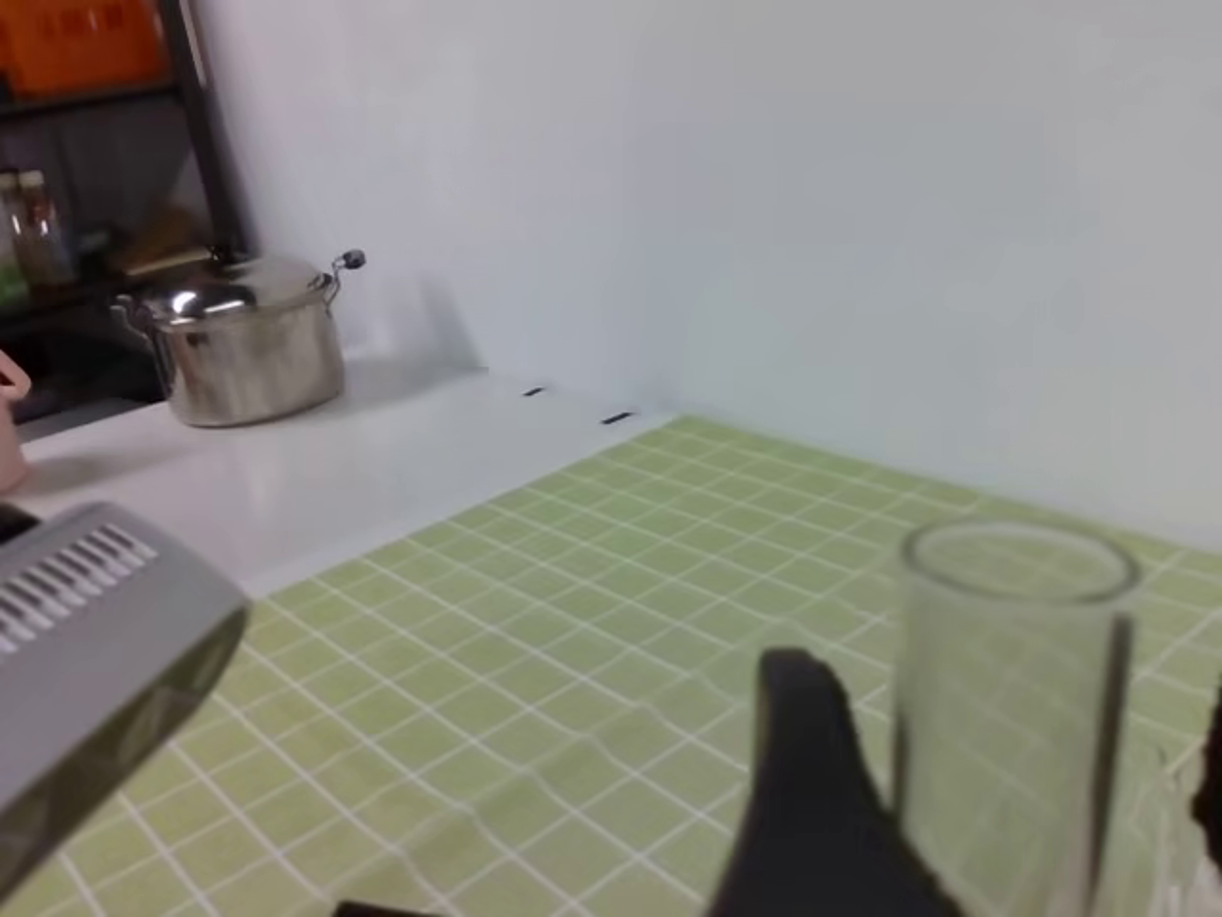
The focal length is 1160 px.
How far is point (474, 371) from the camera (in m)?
1.35
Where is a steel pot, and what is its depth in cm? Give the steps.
Location: (239, 333)
Endpoints: (238, 263), (247, 423)
Size in the image = √((247 − 238)² + (423 − 263)²) = 160 px
True size ≈ 18.7 cm
Distance from the camera = focal length × true size / size in the image = 1160 × 18.7 / 160 = 135.6 cm
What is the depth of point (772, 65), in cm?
87.4
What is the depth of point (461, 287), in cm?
132.5
